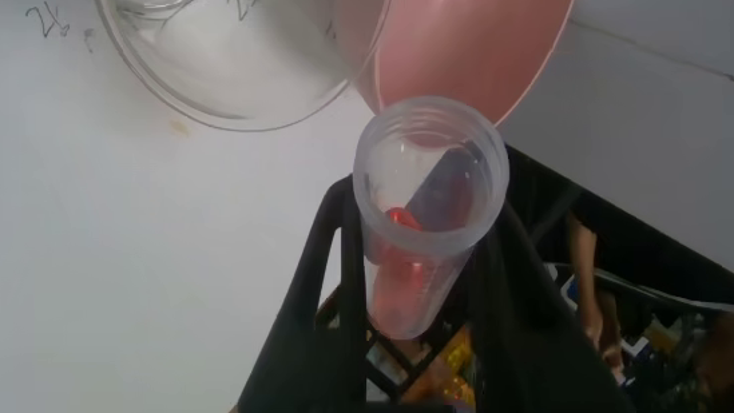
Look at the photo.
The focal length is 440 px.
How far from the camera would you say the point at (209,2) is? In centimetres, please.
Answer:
19.8
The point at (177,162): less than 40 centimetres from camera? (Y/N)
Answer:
Y
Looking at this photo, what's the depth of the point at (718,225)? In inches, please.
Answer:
19.9
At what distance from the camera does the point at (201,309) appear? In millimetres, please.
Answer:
306
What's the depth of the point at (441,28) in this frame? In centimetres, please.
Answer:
27.6
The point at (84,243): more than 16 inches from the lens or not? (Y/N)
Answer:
N
